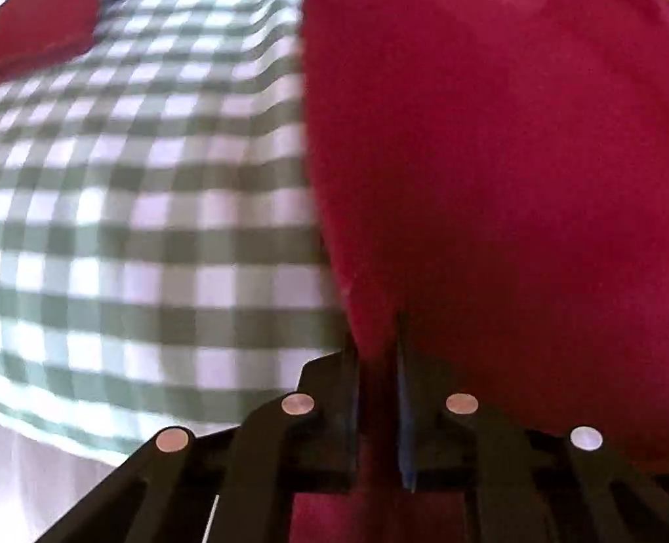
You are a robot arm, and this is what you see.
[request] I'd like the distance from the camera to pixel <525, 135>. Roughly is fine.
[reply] 16 cm.
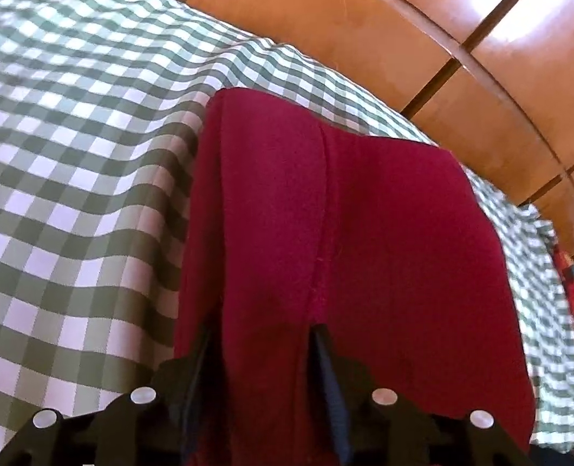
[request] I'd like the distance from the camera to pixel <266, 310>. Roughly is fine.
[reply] 11 cm.
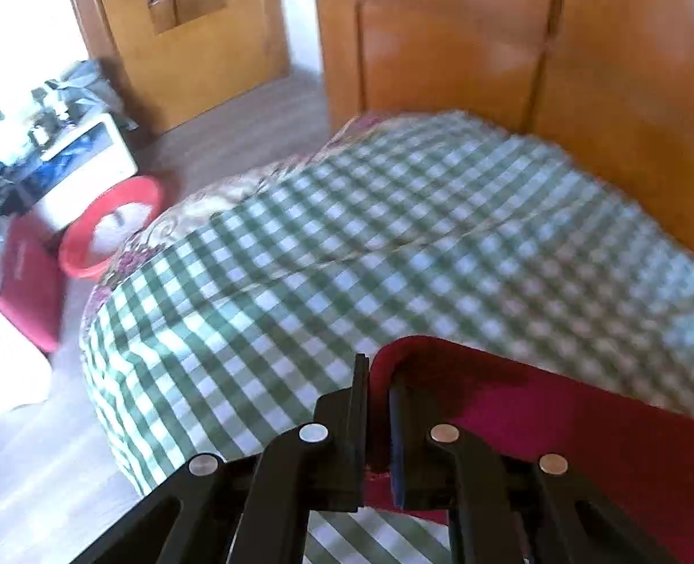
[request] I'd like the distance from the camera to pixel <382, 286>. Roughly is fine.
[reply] 29 cm.
